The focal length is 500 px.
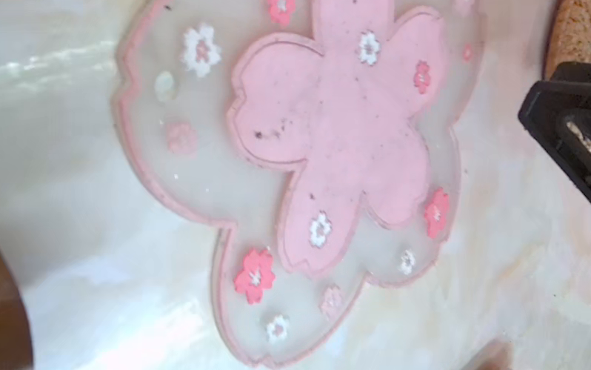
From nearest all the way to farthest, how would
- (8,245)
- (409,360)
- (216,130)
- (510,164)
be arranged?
(8,245), (216,130), (409,360), (510,164)

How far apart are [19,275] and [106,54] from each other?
0.048m

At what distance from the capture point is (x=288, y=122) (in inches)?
5.71

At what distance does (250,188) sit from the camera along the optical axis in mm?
141

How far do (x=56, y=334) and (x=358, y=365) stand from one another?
120 millimetres

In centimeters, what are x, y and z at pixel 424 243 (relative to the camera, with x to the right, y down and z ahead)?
(5.3, 2.2, 21.0)

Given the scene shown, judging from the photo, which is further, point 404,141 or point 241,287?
point 404,141

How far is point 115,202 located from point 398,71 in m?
0.105

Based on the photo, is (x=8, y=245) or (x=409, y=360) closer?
(x=8, y=245)

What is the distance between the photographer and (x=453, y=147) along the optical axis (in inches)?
8.24

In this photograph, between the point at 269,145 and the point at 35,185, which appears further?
the point at 269,145

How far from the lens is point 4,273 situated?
9.3 centimetres

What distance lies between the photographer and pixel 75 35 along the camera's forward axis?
0.100 metres

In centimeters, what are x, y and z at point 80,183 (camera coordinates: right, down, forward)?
(-4.8, -0.1, 10.9)

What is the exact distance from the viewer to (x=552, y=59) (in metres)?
0.247

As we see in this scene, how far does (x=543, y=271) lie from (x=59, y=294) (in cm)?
28.7

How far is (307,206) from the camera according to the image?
15.8 centimetres

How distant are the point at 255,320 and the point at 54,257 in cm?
6.6

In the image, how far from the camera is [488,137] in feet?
0.750

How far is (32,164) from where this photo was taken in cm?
10.1

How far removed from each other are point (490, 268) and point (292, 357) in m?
0.135

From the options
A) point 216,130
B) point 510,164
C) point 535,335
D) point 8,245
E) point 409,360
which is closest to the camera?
point 8,245

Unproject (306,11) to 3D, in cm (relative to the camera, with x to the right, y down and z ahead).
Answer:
(0.3, -4.7, 14.0)
